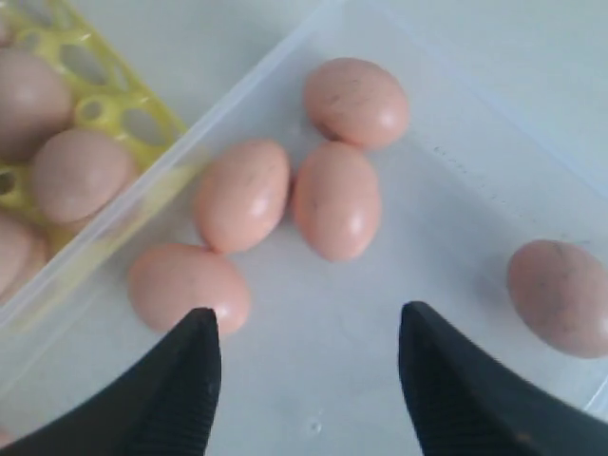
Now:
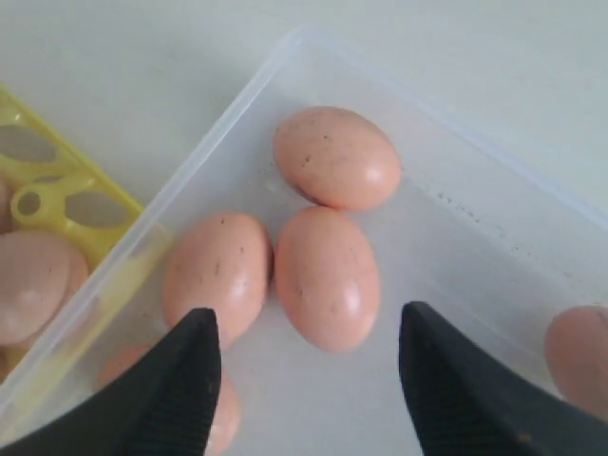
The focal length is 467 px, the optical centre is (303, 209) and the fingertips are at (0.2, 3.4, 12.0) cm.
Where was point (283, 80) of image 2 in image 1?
[319, 37]
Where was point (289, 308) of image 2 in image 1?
[302, 223]
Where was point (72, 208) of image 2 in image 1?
[127, 120]
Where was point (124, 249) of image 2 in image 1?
[168, 160]
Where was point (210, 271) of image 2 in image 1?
[242, 182]
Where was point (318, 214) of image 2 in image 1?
[337, 147]
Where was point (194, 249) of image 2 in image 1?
[229, 165]
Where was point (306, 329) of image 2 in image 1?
[315, 239]
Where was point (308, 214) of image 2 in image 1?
[328, 147]
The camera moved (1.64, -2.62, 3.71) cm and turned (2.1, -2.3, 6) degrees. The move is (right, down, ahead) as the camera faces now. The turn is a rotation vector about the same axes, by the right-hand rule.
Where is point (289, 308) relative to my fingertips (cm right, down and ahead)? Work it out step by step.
Same point in image 1: (302, 223)
Lens distortion: small
With the camera's turn undone = (302, 223) rotated by (-2.1, 2.3, -6) degrees = (323, 239)
Disparity in y = 239 - 308 = -69 px
Pixels from centre = 239 - 209 = 30 px
Depth = (focal length * move down - pixels from centre * move ahead) / disparity = (467 * (-2.62) - 30 * 3.71) / (-69) = (-1223.54 - 111.3) / (-69) = -1334.84 / (-69) = 19.3 cm
Right of the camera = (x - centre x) * depth / focal length = (289 - 303) * 19.3 / 467 = -0.6 cm
Down from the camera = (y - centre y) * depth / focal length = (308 - 209) * 19.3 / 467 = 4.1 cm
Offset = (right, down, depth) - fingertips = (-0.6, 4.1, 19.3) - (0.2, 3.4, 12.0) = (-0.8, 0.7, 7.3) cm
Between the fingers? no
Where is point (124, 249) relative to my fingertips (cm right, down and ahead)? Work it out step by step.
Same point in image 1: (168, 160)
Lens distortion: small
With the camera's turn undone = (168, 160) rotated by (-2.1, 2.3, -6) degrees = (185, 191)
Disparity in x = 185 - 124 = 61 px
Pixels from centre = 185 - 303 = -118 px
Depth = (focal length * move right - pixels from centre * move ahead) / disparity = (467 * 1.64 - (-118) * 3.71) / 61 = (765.88 - (-437.78)) / 61 = 1203.66 / 61 = 19.7 cm
Right of the camera = (x - centre x) * depth / focal length = (124 - 303) * 19.7 / 467 = -7.6 cm
Down from the camera = (y - centre y) * depth / focal length = (249 - 209) * 19.7 / 467 = 1.7 cm
Offset = (right, down, depth) - fingertips = (-7.6, 1.7, 19.7) - (0.2, 3.4, 12.0) = (-7.8, -1.7, 7.7) cm
Between the fingers? no
